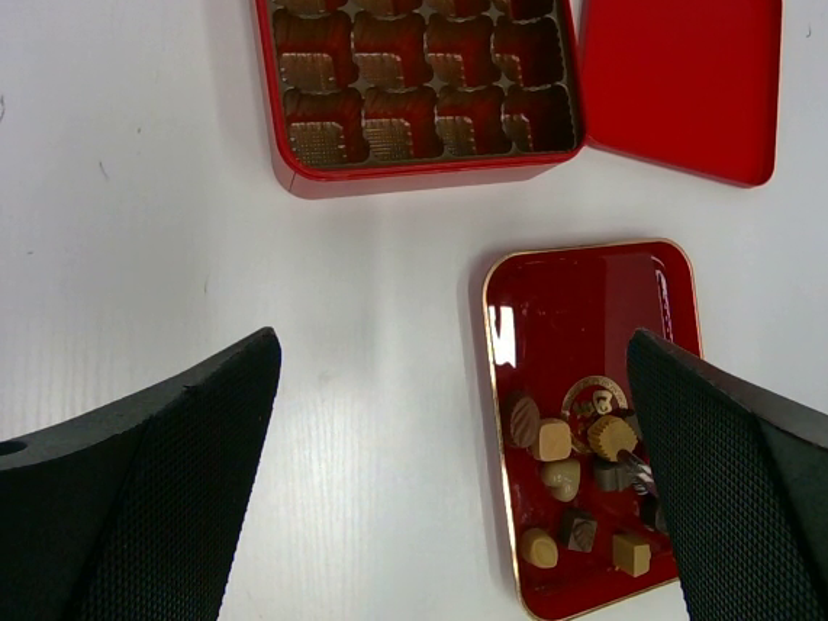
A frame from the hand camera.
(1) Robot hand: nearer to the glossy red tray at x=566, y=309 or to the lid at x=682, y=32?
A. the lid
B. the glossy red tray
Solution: B. the glossy red tray
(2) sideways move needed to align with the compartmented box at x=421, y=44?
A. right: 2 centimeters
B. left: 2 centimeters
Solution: B. left: 2 centimeters
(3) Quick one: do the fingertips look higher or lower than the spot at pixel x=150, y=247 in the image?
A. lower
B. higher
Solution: A. lower
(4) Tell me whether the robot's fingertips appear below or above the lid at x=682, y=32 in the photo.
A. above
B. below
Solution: B. below
